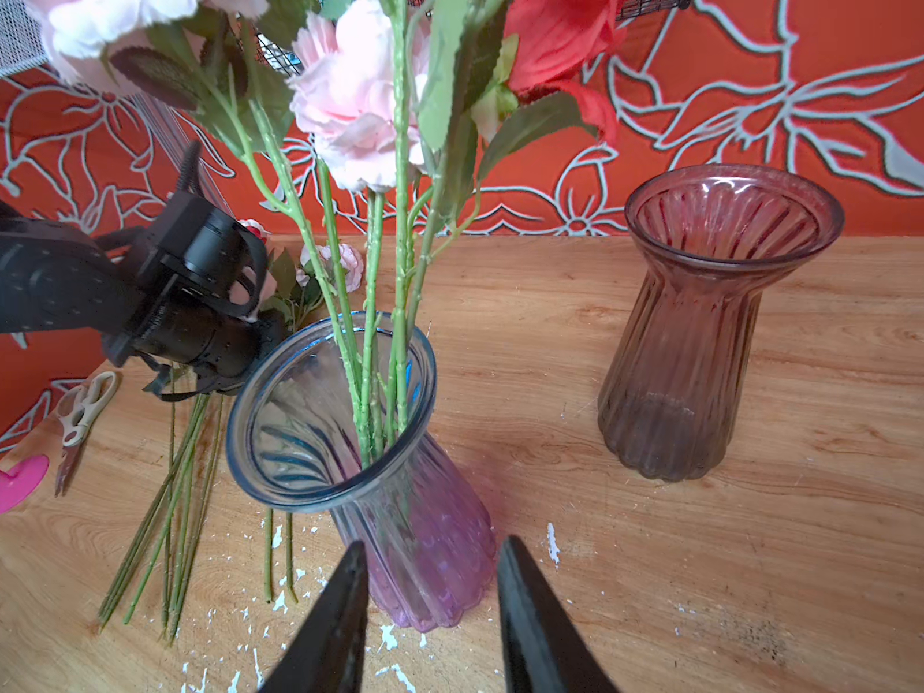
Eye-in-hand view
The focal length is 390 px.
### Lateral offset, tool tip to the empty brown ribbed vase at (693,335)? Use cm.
right by 15.7

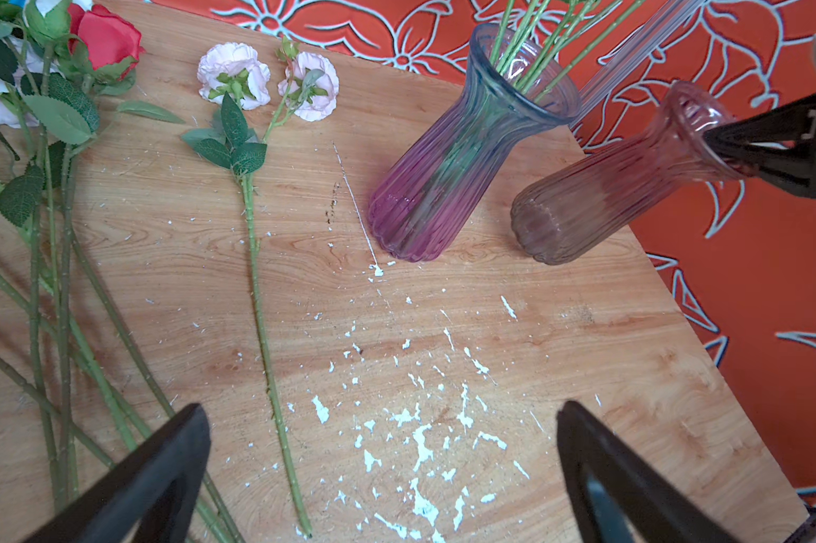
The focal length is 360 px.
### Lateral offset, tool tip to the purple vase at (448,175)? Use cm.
right by 6.4

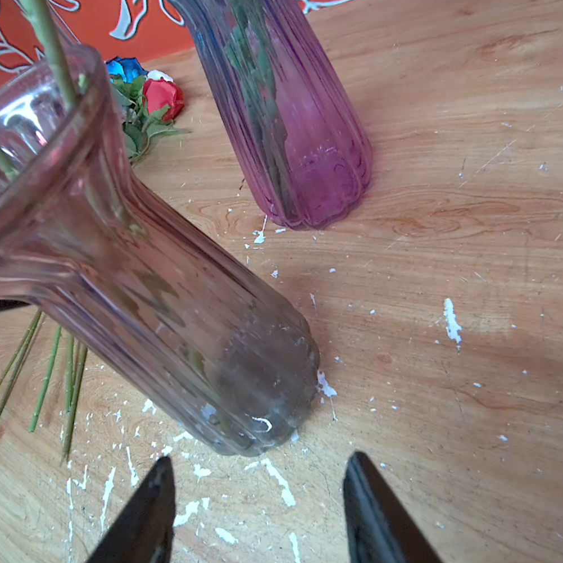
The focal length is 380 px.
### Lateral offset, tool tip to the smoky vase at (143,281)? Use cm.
left by 4.8

